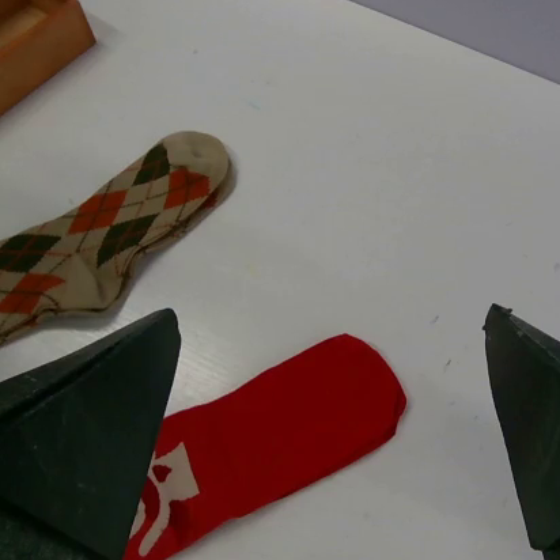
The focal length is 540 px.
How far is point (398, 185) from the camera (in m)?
0.48
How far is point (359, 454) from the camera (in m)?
0.37
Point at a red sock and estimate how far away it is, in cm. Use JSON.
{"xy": [233, 454], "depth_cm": 35.9}
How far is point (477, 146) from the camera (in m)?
0.51
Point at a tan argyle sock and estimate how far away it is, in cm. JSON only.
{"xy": [70, 264], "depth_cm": 40.7}
